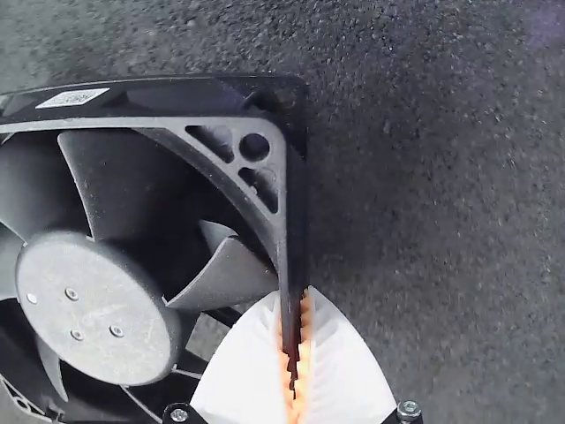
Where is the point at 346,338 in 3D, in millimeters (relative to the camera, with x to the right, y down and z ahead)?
(14, 29, 119)

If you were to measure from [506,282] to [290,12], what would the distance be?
4.10 inches

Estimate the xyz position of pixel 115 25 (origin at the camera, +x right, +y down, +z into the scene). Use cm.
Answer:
(-4.8, -5.5, 11.6)

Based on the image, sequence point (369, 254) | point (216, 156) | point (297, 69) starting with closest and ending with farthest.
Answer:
point (216, 156) → point (297, 69) → point (369, 254)

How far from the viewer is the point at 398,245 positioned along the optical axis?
0.460ft

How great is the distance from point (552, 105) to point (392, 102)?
0.046 meters

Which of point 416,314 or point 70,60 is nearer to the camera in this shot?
point 70,60

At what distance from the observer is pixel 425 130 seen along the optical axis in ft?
0.396

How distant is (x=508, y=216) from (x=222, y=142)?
0.281 ft

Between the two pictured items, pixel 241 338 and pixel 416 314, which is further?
pixel 416 314

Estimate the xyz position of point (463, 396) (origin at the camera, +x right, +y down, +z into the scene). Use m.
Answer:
(0.069, 0.069, 0.169)

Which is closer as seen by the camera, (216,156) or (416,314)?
(216,156)

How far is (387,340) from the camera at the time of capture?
159 millimetres

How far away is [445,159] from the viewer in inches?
4.88

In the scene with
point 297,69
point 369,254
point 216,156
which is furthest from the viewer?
point 369,254

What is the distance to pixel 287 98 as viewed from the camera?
0.121m

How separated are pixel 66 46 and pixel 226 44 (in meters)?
0.051

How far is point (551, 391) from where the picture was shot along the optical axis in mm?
164

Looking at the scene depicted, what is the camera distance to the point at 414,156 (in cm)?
12.5

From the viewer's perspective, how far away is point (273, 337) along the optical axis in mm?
120

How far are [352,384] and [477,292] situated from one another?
0.063 meters

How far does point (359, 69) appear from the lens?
0.115 metres

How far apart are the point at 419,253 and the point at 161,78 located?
0.292 ft
